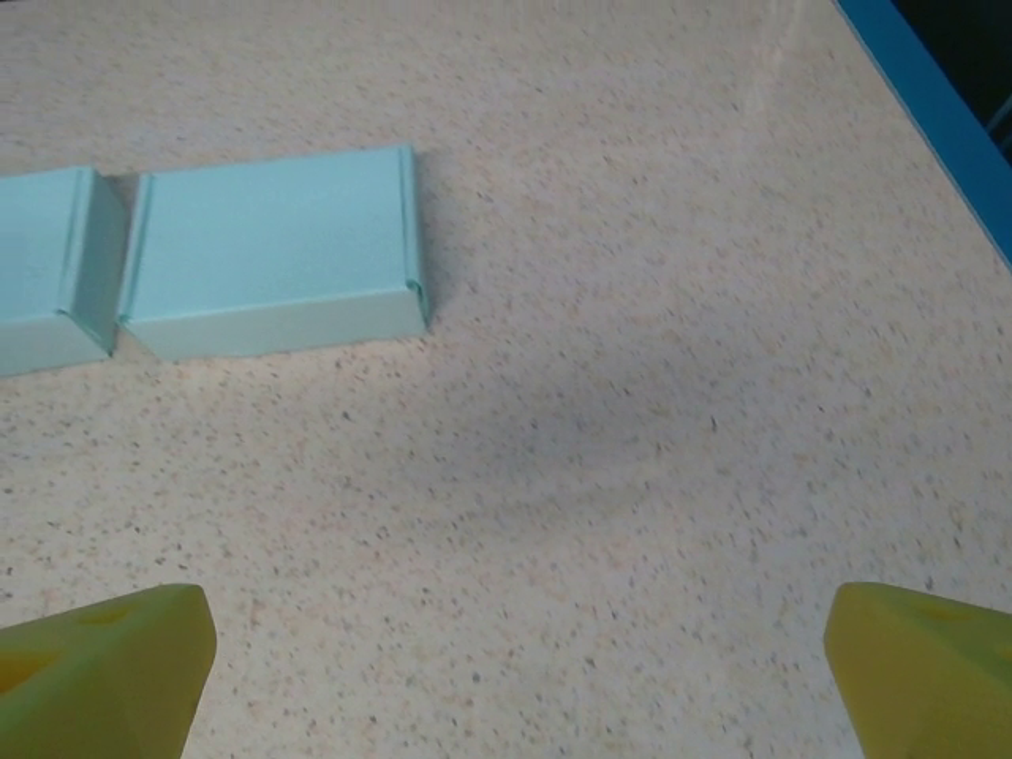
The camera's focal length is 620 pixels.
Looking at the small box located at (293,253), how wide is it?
15 cm.
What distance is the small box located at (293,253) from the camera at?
32 cm.
